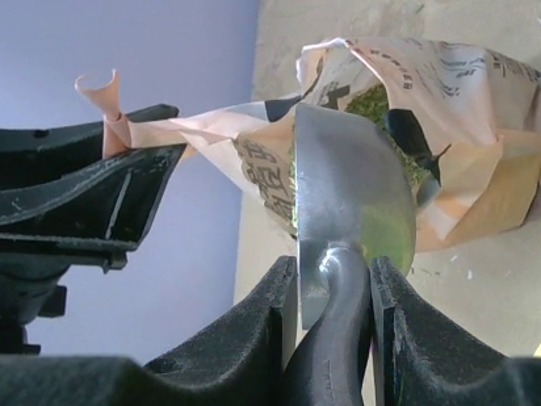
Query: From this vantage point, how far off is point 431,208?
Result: Approximately 28.0 cm.
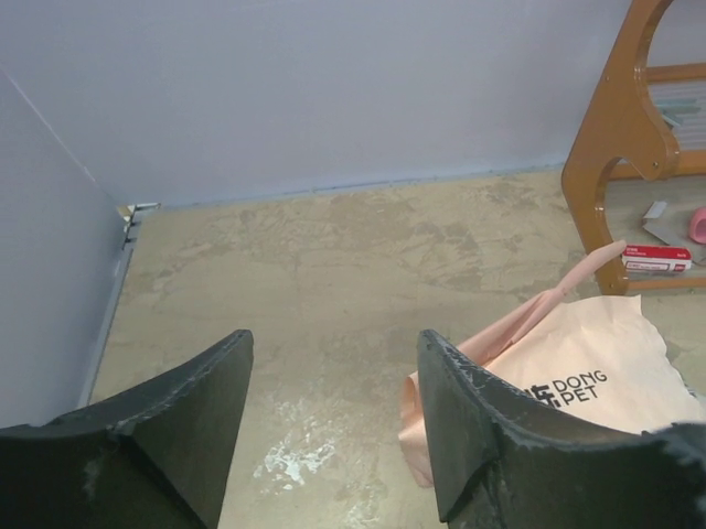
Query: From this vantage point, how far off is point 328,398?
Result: Approximately 43.5 cm.
